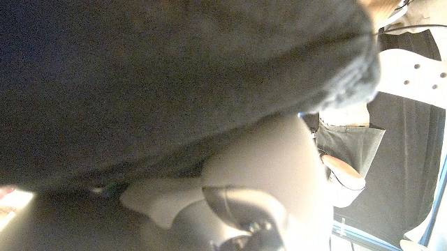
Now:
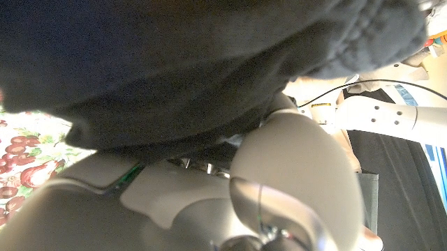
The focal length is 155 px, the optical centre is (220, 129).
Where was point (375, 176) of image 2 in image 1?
[381, 131]
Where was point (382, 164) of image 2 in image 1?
[394, 119]
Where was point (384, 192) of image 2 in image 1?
[385, 145]
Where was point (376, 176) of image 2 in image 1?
[383, 131]
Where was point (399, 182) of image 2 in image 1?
[405, 137]
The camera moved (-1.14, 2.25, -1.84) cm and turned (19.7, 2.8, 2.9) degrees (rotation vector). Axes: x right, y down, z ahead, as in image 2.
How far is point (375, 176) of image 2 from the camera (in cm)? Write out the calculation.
Same point in image 1: (381, 131)
Lens distortion: small
With the camera's turn undone = (381, 131) rotated by (-19.7, -2.8, -2.9) degrees = (375, 177)
Disparity in y = 177 − 176 = 1 px, too small to triangulate
Depth by eye ≈ 103.0 cm
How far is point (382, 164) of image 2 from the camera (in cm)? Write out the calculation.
Same point in image 1: (394, 119)
Lens distortion: small
With the camera's turn undone = (394, 119) rotated by (-19.7, -2.8, -2.9) degrees = (383, 164)
Disparity in x = 383 − 382 = 1 px, too small to triangulate
Depth by eye ≈ 131.4 cm
